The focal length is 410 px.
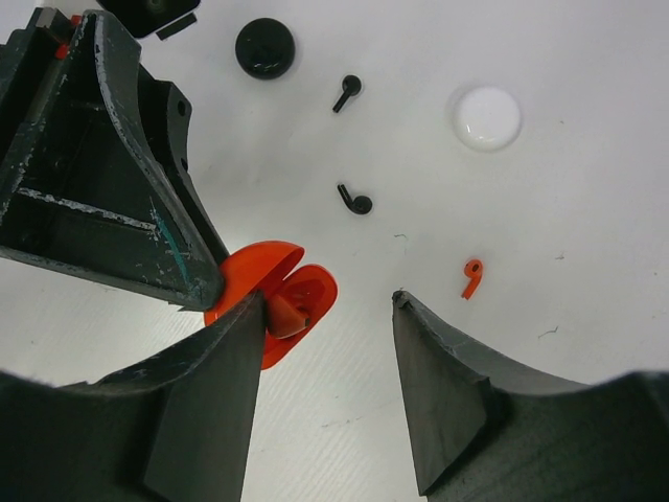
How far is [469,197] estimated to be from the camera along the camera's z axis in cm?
32.3

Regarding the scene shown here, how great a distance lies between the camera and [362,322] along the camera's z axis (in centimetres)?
32.4

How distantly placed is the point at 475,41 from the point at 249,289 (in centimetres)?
30.2

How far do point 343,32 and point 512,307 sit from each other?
0.864 ft

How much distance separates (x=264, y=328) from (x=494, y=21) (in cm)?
32.5

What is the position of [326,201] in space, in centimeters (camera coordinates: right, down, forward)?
(-0.6, -4.1, 33.2)

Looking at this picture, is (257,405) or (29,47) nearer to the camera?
(29,47)

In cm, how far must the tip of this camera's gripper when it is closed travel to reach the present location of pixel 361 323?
18.0

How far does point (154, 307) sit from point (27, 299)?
0.114 m

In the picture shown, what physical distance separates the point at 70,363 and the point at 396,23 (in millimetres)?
395

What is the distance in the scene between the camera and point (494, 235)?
1.050 feet

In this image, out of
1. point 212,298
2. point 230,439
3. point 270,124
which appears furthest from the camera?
point 270,124

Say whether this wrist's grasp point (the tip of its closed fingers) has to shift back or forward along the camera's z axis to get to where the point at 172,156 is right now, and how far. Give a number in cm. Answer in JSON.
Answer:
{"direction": "forward", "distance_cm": 3.2}

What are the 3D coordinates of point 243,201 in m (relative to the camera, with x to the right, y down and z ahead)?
(-0.076, -0.042, 0.337)

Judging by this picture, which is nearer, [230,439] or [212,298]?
[230,439]

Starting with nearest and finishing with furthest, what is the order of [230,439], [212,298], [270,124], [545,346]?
1. [230,439]
2. [212,298]
3. [545,346]
4. [270,124]

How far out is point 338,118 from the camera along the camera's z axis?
1.101 feet

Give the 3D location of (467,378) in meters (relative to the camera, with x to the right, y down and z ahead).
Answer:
(0.024, 0.022, 0.072)

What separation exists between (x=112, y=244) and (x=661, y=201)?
373mm

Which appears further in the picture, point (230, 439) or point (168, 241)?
point (168, 241)

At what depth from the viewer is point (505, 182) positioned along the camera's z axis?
0.322m

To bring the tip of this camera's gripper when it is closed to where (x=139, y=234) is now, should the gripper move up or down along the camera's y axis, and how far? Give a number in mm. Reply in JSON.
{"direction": "up", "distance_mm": 23}

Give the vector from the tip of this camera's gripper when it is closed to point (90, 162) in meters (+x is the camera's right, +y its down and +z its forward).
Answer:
(-0.092, -0.051, 0.005)

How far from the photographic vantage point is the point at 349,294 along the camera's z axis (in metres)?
0.326

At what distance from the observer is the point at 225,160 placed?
1.118 feet

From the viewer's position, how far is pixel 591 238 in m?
0.314

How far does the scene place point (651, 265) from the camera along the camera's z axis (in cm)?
30.9
